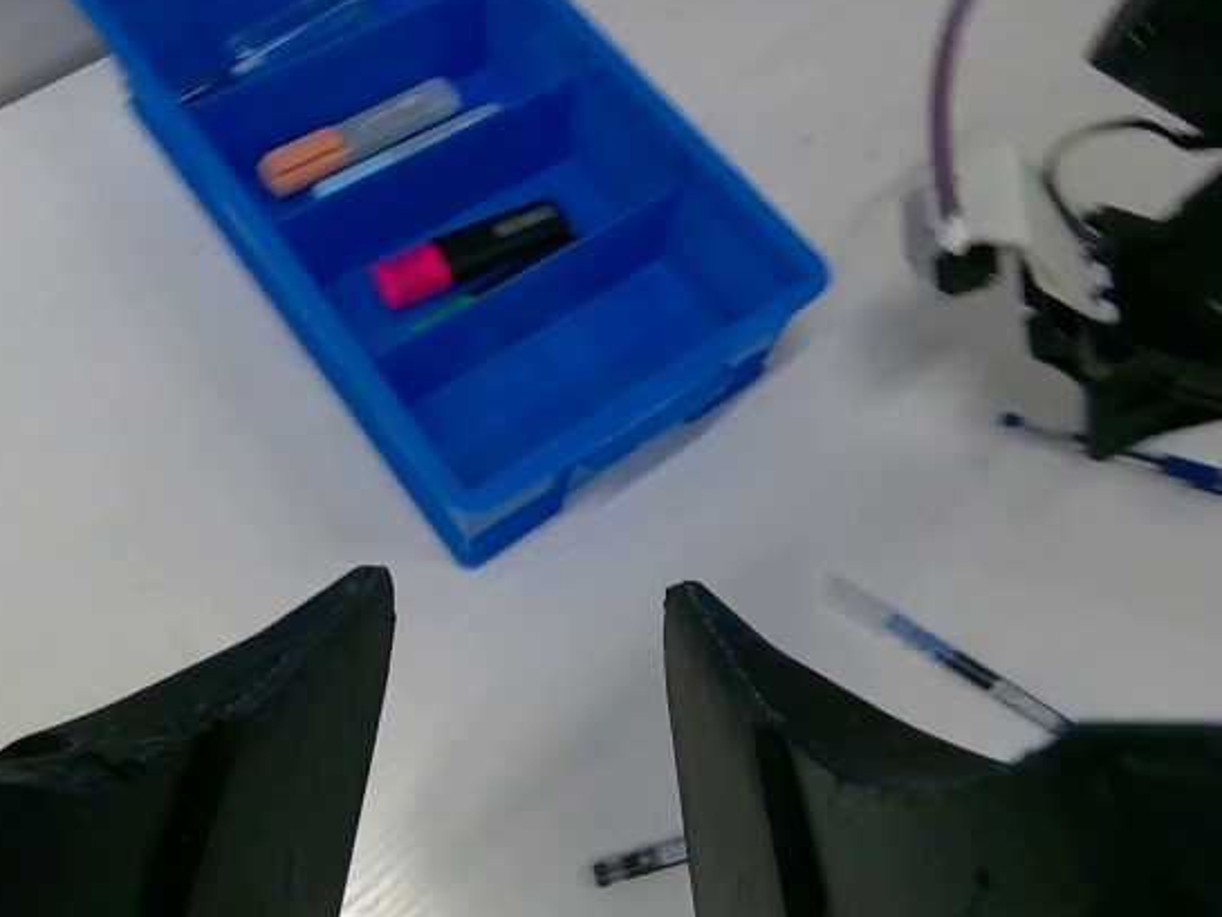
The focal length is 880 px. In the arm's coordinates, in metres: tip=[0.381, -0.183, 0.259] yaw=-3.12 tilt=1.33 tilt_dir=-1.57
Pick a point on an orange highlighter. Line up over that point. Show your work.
Orange highlighter: at (306, 162)
Spot straight below the gripper: (494, 783)
Gap right in the image ≈ -0.109 m
Gap up in the image ≈ 0.303 m
Image right, in the arm's axes = (cos(yaw), sin(yaw)) = (cos(-3.12), sin(-3.12)) = (-1.000, -0.022)
Image up, in the arm's axes = (-sin(yaw), cos(yaw)) = (0.022, -1.000)
Move = gap right × image right + gap up × image up = -0.109 × (-1.000, -0.022) + 0.303 × (0.022, -1.000) = (0.116, -0.301) m
Target = tip + move = (0.381, -0.183) + (0.116, -0.301) = (0.497, -0.484) m
Length of the move = √(0.116² + (-0.301)²) = 0.323 m
Lined up before the move (within 0.02 m)? 0.323 ≥ 0.02, so no
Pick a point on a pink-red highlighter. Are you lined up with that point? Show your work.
Pink-red highlighter: at (480, 247)
Spot straight below the gripper: (494, 783)
Gap right in the image ≈ -0.016 m
Gap up in the image ≈ 0.256 m
Image right, in the arm's axes = (cos(yaw), sin(yaw)) = (cos(-3.12), sin(-3.12)) = (-1.000, -0.022)
Image up, in the arm's axes = (-sin(yaw), cos(yaw)) = (0.022, -1.000)
Move = gap right × image right + gap up × image up = -0.016 × (-1.000, -0.022) + 0.256 × (0.022, -1.000) = (0.022, -0.256) m
Target = tip + move = (0.381, -0.183) + (0.022, -0.256) = (0.403, -0.439) m
Length of the move = √(0.022² + (-0.256)²) = 0.257 m
Lined up (within 0.02 m)? 0.257 ≥ 0.02, so no
